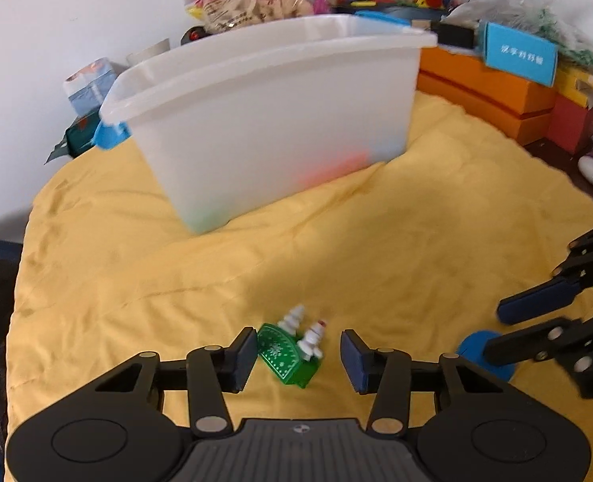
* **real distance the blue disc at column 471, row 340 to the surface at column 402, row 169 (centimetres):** 17.6
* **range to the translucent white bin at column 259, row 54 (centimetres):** 16.0
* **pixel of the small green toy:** column 288, row 356
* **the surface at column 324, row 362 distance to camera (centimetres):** 16.1
